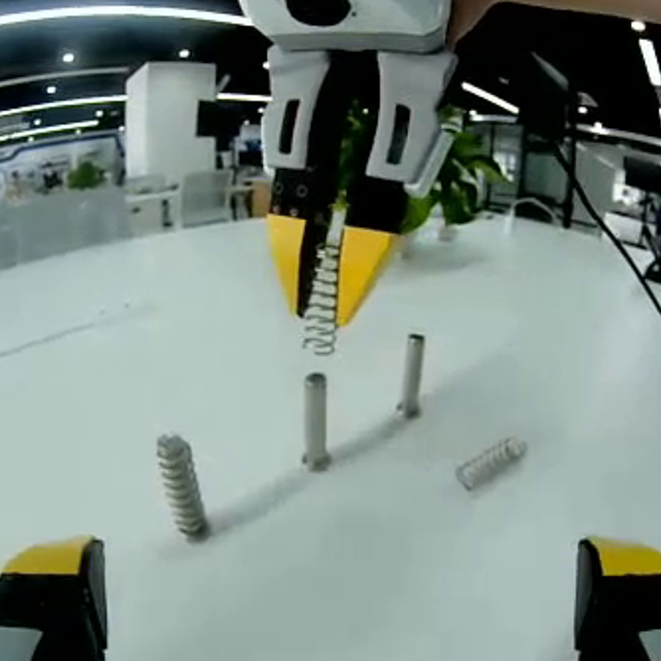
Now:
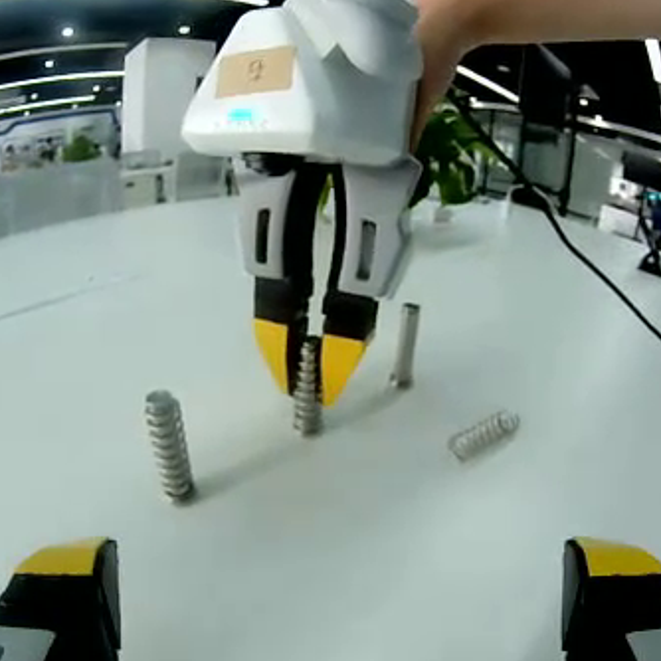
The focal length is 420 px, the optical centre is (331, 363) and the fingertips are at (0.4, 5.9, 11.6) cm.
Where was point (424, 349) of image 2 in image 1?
[430, 378]
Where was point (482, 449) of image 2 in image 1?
[490, 477]
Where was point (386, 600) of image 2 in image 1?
[396, 627]
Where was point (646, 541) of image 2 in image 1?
[658, 542]
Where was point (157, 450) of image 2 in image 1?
[169, 490]
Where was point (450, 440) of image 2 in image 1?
[458, 469]
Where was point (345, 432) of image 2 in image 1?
[354, 465]
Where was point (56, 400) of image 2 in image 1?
[68, 439]
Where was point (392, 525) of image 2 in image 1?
[402, 556]
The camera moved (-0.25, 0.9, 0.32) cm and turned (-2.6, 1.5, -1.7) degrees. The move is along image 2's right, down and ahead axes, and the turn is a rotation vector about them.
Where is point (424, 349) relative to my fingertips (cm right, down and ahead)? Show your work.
Same point in image 1: (430, 378)
Lens distortion: too large to triangulate
Estimated depth ≈ 34.4 cm
Right of the camera ≈ 7.8 cm
Down from the camera ≈ -1.2 cm
Offset = (right, down, depth) - fingertips = (7.8, -1.2, 34.4) - (0.4, 5.9, 11.6) = (7.4, -7.1, 22.8) cm
Between the fingers? no
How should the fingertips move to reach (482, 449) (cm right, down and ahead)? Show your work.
Same point in image 1: (490, 477)
Lens distortion: too large to triangulate
Estimated depth ≈ 23.2 cm
Right of the camera ≈ 8.9 cm
Down from the camera ≈ 5.0 cm
Offset = (right, down, depth) - fingertips = (8.9, 5.0, 23.2) - (0.4, 5.9, 11.6) = (8.5, -0.9, 11.6) cm
Between the fingers? no
